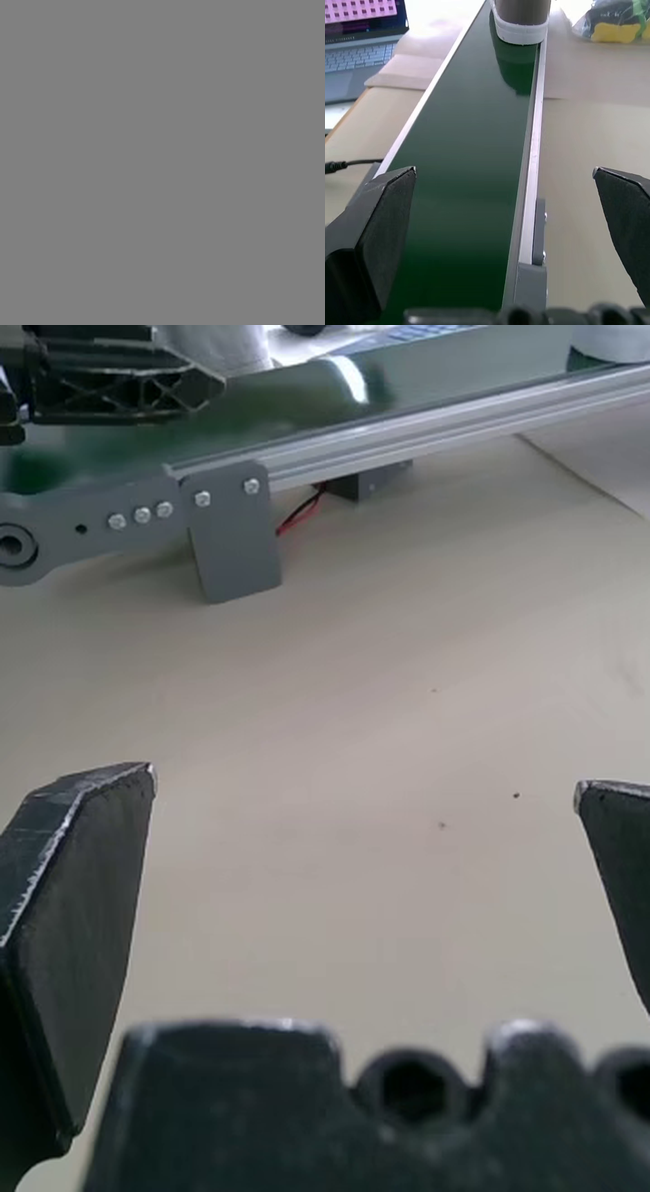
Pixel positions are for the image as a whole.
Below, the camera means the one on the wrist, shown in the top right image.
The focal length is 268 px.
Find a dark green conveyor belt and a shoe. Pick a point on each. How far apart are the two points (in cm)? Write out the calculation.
Dark green conveyor belt: pixel (471, 156), depth ≈ 16.3 cm
Shoe: pixel (521, 19), depth ≈ 26.4 cm
Offset in the image plane ≈ 14.7 cm
Depth offset = 26.4 - 16.3 = 10.1 cm
Distance = √(offset in the image plane² + depth offset²) = √(14.7² + 10.1²) = 17.8 cm
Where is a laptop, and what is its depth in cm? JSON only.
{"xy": [331, 40], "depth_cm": 59.6}
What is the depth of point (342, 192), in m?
0.228
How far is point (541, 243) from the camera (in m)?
0.122
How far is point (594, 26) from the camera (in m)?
0.402
